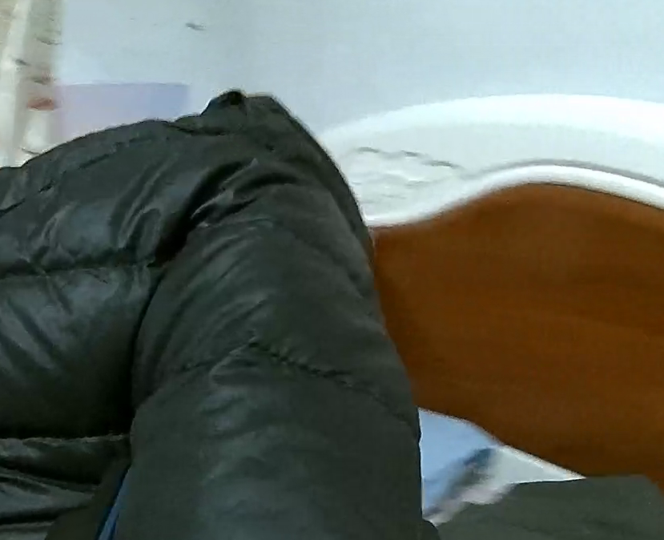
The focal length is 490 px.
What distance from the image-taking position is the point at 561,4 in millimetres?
552

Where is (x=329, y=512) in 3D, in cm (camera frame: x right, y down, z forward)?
(0.1, 4.4, 8.3)

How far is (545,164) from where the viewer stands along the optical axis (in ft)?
1.855

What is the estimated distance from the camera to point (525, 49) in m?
0.612

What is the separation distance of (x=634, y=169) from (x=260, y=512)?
0.550 metres

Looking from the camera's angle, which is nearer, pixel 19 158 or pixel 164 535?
pixel 164 535

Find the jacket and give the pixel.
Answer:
(167, 364)

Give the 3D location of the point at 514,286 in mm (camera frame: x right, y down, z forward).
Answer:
(232, 14, 596)

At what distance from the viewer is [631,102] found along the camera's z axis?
1.609 feet

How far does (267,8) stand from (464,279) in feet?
3.084

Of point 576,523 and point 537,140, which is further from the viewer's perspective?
point 537,140

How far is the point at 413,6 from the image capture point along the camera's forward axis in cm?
77.7

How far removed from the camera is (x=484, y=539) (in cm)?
40.7

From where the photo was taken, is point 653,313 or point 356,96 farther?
point 356,96

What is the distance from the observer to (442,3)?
72.6 centimetres

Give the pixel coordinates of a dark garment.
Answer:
(259, 444)

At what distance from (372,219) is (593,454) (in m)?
0.502

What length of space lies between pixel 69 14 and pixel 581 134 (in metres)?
1.370

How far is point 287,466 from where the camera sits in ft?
0.288
